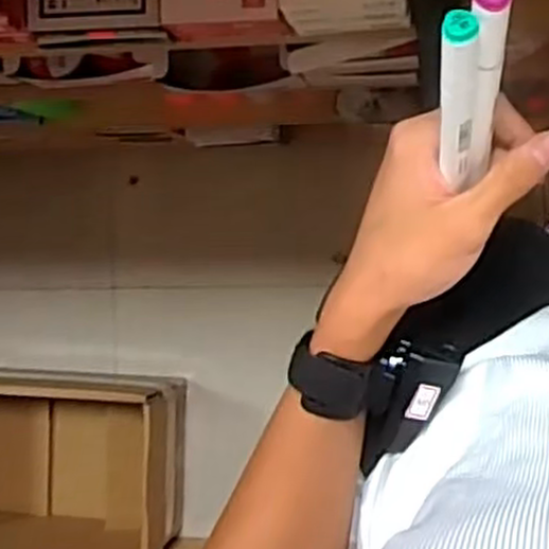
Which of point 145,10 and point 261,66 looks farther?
point 261,66

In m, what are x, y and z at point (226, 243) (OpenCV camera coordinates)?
(-0.089, -0.059, 1.550)

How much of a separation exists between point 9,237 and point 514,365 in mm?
1356

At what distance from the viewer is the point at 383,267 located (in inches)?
16.49

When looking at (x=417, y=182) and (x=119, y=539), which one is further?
(x=119, y=539)

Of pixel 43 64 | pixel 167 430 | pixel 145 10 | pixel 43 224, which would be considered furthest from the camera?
pixel 43 224

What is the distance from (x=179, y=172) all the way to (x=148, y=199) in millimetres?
85

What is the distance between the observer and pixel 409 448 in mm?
481

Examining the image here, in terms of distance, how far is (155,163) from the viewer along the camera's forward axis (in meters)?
1.512

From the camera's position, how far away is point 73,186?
1559mm

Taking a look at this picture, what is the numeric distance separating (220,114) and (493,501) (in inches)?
38.91

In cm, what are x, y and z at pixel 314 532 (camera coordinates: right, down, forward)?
(2.3, 14.5, 46.3)

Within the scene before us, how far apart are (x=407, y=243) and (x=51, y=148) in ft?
4.025

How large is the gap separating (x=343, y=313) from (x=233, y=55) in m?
0.516

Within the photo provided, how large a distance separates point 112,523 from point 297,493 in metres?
1.105

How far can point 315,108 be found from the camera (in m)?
1.186

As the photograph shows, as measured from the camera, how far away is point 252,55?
881 millimetres

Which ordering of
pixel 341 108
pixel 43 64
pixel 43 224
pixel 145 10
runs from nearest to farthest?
pixel 145 10 < pixel 43 64 < pixel 341 108 < pixel 43 224

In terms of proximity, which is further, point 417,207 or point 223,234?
point 223,234

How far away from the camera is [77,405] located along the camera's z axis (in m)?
1.552

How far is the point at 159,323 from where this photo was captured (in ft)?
5.139

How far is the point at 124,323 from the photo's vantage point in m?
1.550

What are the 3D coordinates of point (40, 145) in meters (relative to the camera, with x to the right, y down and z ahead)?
(-0.421, -0.233, 1.512)
